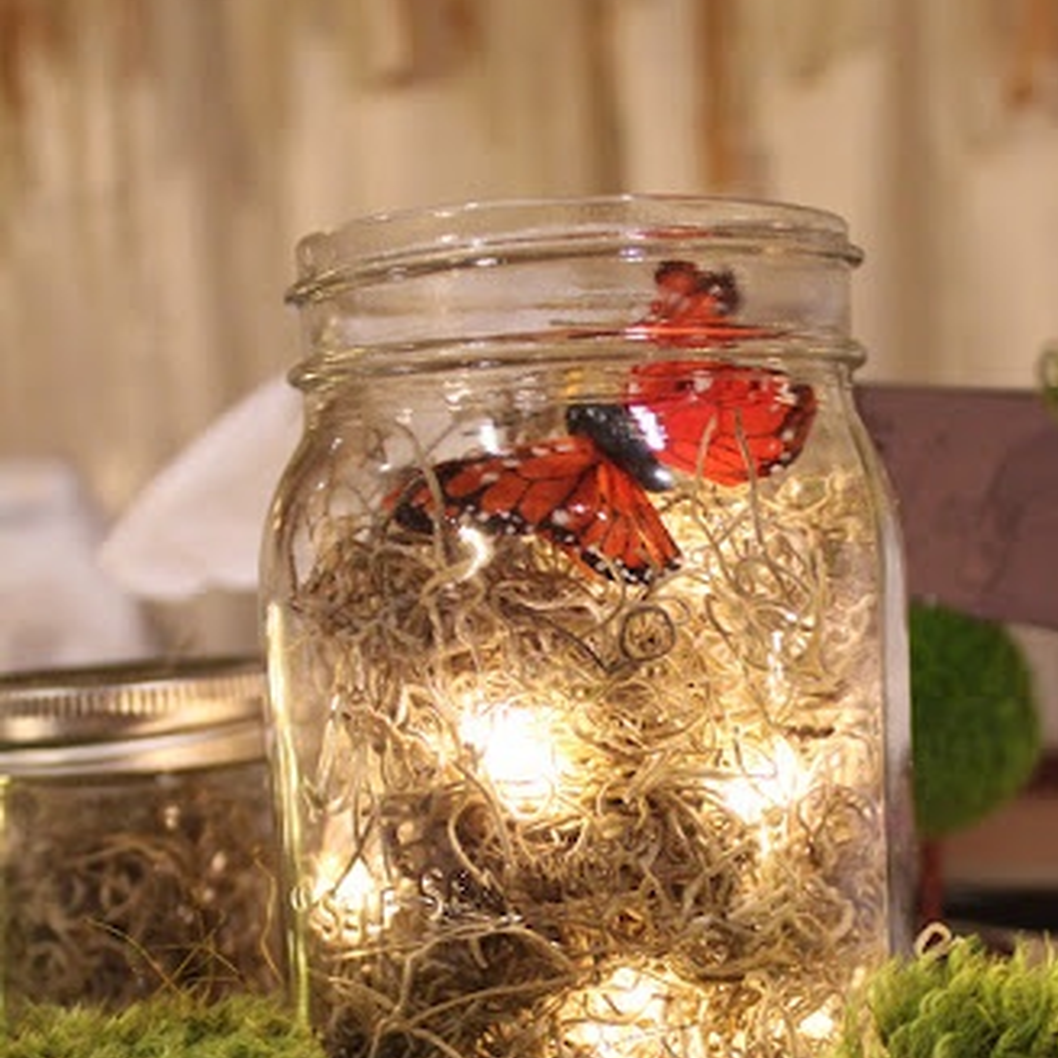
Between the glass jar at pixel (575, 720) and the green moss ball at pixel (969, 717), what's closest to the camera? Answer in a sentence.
When the glass jar at pixel (575, 720) and the green moss ball at pixel (969, 717) are compared by distance to the camera, the closer is the glass jar.
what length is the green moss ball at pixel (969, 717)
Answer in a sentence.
Along its longest axis, the green moss ball at pixel (969, 717) measures 41 millimetres.
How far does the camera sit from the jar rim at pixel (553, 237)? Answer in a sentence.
The depth of the jar rim at pixel (553, 237) is 477 millimetres.
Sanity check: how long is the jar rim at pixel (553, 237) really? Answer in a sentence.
From one end to the other, the jar rim at pixel (553, 237) is roughly 80 millimetres.
